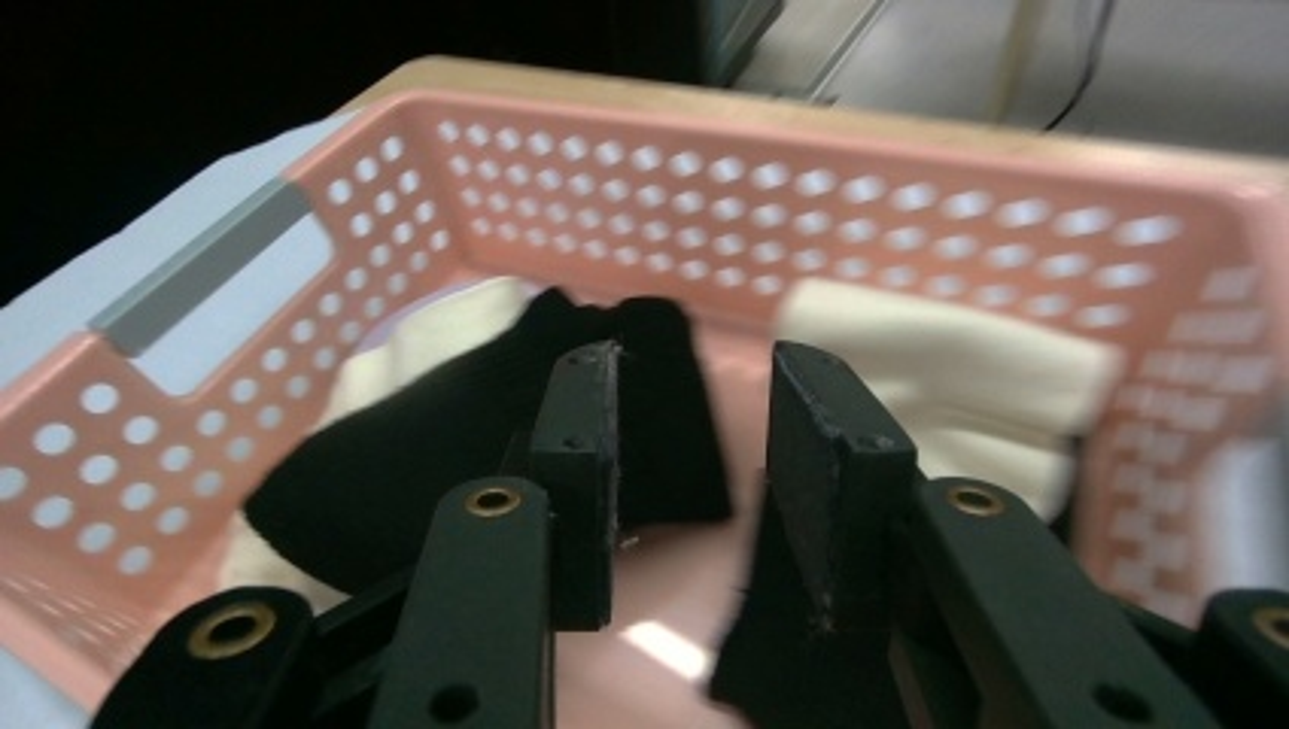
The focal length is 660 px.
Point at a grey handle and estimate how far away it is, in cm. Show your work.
Pixel: (190, 277)
Endpoints: (109, 342), (297, 188)
Size in pixels = √((297 − 109)² + (342 − 188)²) = 243 px
Real size ≈ 7.7 cm
Depth = focal length × real size ÷ size in pixels = 660 × 7.7 ÷ 243 = 20.9 cm
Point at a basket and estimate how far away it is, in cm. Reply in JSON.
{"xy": [606, 198], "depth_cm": 25.2}
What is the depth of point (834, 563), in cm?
7.7
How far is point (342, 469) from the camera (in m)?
0.179
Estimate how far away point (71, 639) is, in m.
0.150
